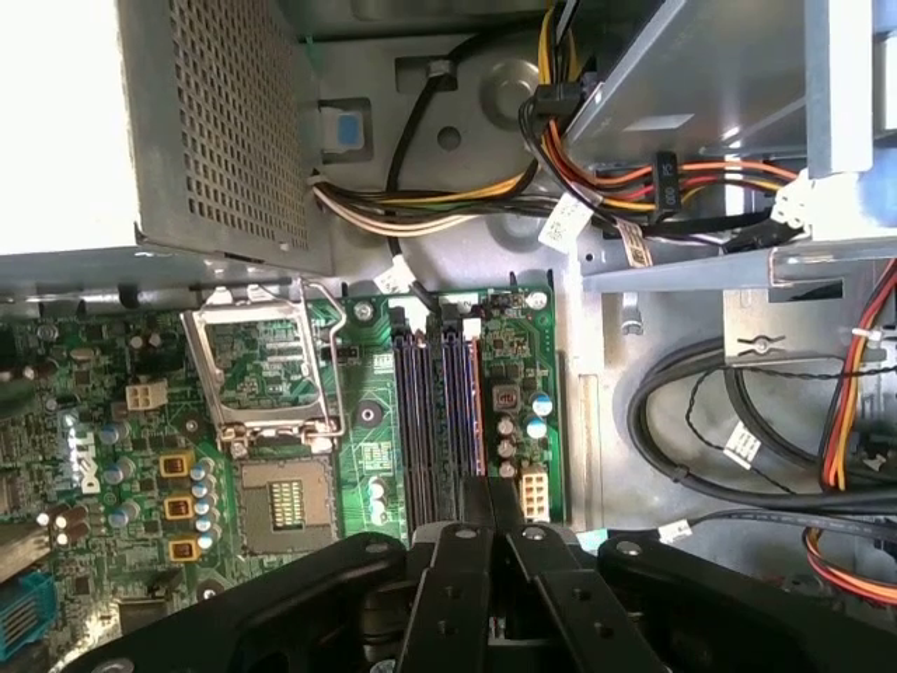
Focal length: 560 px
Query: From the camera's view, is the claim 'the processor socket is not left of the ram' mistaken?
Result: yes
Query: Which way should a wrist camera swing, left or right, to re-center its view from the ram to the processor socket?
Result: left
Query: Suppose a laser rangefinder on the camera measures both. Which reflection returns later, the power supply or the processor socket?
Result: the processor socket
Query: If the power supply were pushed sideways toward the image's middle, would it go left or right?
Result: right
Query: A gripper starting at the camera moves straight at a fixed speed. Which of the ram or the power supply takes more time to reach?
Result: the ram
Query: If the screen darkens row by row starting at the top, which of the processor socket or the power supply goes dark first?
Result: the power supply
